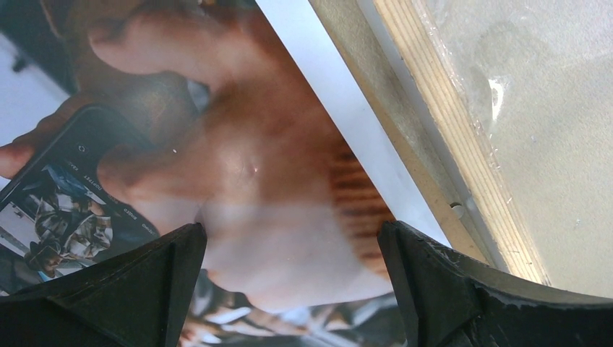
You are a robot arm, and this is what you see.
[request] Compute the lateral displacement of the phone seen at (69,227) from the center of the fingertips.
[reply] 11 centimetres left
[request] What's the camera's distance to the phone seen at (69,227)?
[reply] 15 centimetres
